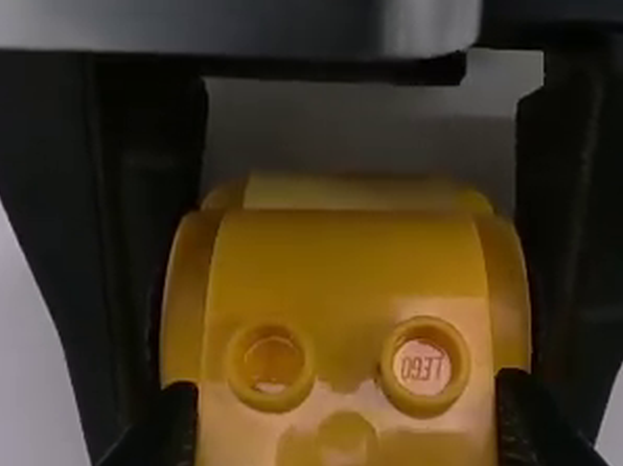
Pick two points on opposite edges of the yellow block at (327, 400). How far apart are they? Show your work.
Real size ≈ 3.1 cm
Edge pixels: (199, 400), (492, 400)
Size in pixels = 492 − 199 = 293 px
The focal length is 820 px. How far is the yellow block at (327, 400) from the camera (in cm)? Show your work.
Distance = focal length × real size ÷ size in pixels = 820 × 3.1 ÷ 293 = 8.7 cm
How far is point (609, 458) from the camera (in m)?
0.14
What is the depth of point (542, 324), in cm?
10.6
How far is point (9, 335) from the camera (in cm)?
14.6
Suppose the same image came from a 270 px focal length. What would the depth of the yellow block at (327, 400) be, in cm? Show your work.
Distance = focal length × real size ÷ size in pixels = 270 × 3.1 ÷ 293 = 2.9 cm
